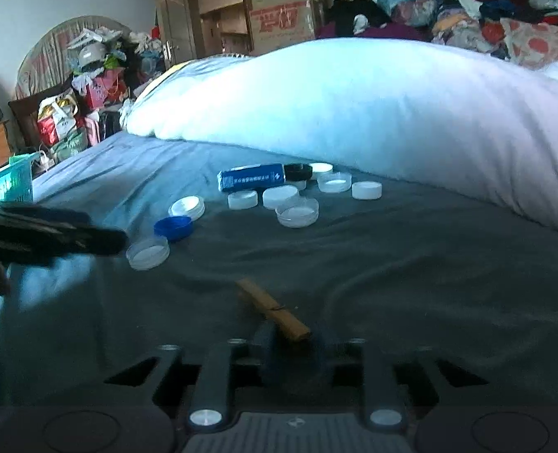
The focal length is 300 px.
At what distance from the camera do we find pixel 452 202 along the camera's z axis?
278 mm

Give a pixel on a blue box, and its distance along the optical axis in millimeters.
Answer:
[252, 177], 336 millimeters

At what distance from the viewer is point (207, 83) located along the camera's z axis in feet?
1.98

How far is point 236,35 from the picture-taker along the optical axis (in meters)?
4.72

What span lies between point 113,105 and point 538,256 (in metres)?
2.25

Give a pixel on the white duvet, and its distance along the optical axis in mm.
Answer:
(377, 104), 353 mm

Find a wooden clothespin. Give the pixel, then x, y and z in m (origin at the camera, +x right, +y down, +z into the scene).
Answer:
[274,311], at (-0.003, 0.049, 0.175)

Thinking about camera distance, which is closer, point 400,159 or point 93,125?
point 400,159

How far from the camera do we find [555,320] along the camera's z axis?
12.9 cm

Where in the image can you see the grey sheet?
[438, 256]

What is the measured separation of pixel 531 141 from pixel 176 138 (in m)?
0.70

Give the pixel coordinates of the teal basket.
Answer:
(2,184)

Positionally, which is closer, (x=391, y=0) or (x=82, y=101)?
(x=391, y=0)

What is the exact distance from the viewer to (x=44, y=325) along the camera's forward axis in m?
0.20

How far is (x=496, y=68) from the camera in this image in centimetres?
27.4

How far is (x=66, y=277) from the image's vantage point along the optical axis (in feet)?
0.82

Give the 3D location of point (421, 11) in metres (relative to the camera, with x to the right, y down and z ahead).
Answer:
(0.716, -1.163, 1.190)

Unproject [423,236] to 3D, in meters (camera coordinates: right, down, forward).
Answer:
(0.119, 0.007, 0.233)

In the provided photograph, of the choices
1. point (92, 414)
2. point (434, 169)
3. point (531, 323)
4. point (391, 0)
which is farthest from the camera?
point (391, 0)

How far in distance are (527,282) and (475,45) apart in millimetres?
1482

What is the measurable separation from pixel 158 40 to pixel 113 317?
2686 millimetres

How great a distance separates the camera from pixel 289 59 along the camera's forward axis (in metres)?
0.47
